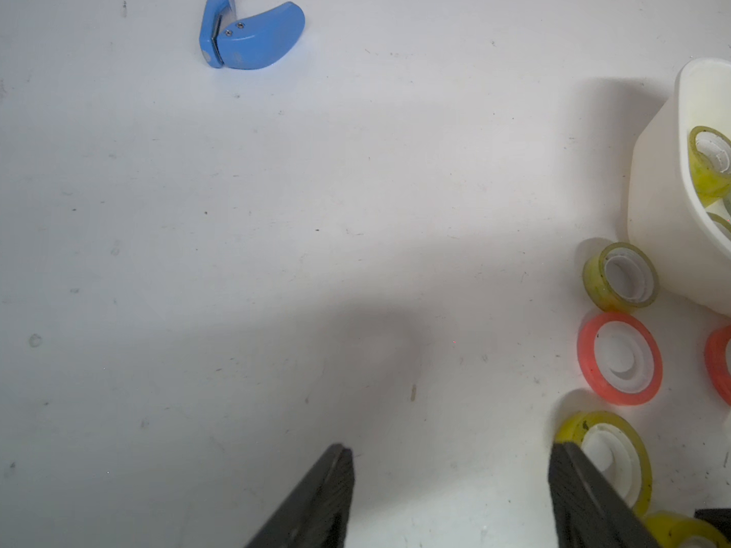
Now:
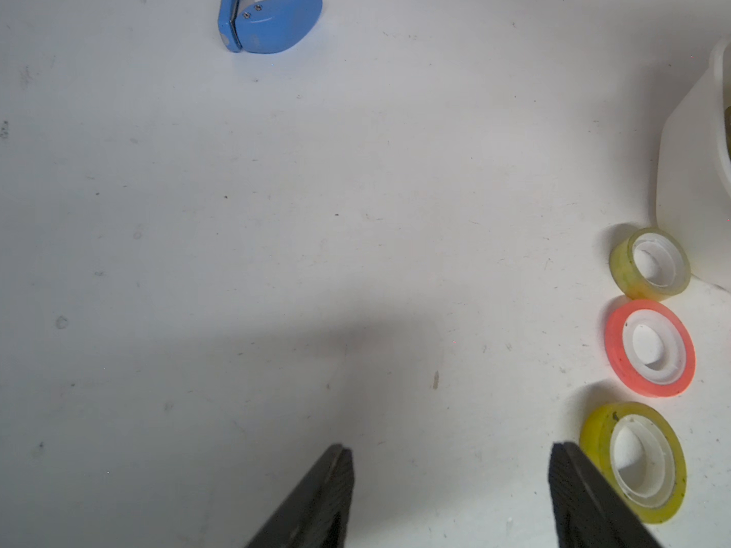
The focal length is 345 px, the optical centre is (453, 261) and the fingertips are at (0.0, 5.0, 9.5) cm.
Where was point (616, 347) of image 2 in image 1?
[588, 358]
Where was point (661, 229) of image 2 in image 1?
[631, 243]
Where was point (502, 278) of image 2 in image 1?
[479, 291]
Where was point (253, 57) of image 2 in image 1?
[235, 73]
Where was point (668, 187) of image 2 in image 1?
[638, 203]
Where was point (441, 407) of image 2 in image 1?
[418, 419]
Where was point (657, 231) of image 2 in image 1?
[628, 245]
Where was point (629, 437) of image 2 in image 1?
[599, 445]
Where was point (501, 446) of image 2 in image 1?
[476, 456]
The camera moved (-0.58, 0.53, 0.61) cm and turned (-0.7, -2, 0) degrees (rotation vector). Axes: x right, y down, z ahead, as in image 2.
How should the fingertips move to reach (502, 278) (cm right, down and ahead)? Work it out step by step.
In image 1: (479, 291)
Lens distortion: small
With the camera's turn undone = (479, 291) rotated by (0.7, 2, 0) degrees = (491, 287)
Disparity in x = 491 - 502 = -11 px
Pixels from centre = 491 - 453 = 38 px
Depth = (focal length * move right - pixels from centre * move ahead) / disparity = (345 * (-0.58) - 38 * 0.61) / (-11) = (-200.1 - 23.18) / (-11) = -223.28 / (-11) = 20.3 cm
Right of the camera = (x - centre x) * depth / focal length = (502 - 453) * 20.3 / 345 = 2.9 cm
Down from the camera = (y - centre y) * depth / focal length = (278 - 261) * 20.3 / 345 = 1.0 cm
Offset = (right, down, depth) - fingertips = (2.9, 1.0, 20.3) - (0.0, 5.0, 9.5) = (2.9, -4.0, 10.8) cm
Between the fingers? no
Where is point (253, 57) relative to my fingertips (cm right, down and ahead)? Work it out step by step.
In image 1: (235, 73)
Lens distortion: small, but non-square pixels can throw off triangulation
Depth ~ 22.8 cm
Right of the camera ~ -13.3 cm
Down from the camera ~ -12.7 cm
Offset = (right, down, depth) - fingertips = (-13.3, -12.7, 22.8) - (0.0, 5.0, 9.5) = (-13.3, -17.7, 13.3) cm
Between the fingers? no
